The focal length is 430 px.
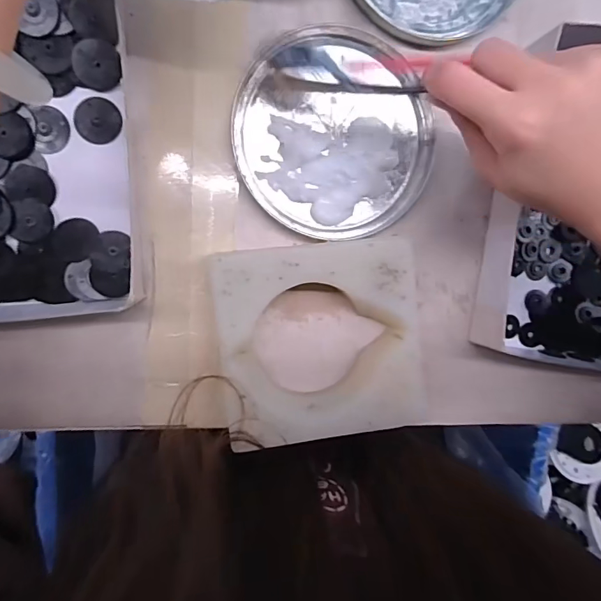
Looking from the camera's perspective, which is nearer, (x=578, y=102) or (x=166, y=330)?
(x=578, y=102)

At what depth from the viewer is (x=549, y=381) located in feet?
1.071

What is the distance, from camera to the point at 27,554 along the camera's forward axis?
0.195m

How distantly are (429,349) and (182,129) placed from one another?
0.216 metres

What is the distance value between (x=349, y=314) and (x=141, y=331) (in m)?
0.136

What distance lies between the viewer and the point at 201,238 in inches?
10.80

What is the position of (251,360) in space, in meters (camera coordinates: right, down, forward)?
(-0.032, 0.038, 0.276)

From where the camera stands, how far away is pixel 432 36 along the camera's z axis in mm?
286

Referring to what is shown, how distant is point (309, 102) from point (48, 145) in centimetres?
16.0

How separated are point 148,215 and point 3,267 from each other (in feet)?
0.294

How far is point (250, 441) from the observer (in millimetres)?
262

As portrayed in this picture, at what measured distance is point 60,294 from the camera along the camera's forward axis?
260 millimetres

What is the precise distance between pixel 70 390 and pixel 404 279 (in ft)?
0.729

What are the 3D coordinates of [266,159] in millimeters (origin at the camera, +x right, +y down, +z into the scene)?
(-22, -91, 277)

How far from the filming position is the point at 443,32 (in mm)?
286

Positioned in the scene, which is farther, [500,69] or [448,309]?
[448,309]

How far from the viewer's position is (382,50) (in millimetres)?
277

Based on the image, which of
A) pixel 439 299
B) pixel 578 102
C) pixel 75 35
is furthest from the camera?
pixel 439 299

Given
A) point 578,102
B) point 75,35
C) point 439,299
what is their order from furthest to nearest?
point 439,299 → point 75,35 → point 578,102

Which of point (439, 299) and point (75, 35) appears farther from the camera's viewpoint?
point (439, 299)

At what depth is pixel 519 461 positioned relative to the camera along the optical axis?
0.526 meters

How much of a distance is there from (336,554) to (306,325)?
5.36 inches

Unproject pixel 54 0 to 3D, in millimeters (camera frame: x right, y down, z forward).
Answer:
(-137, -167, 241)
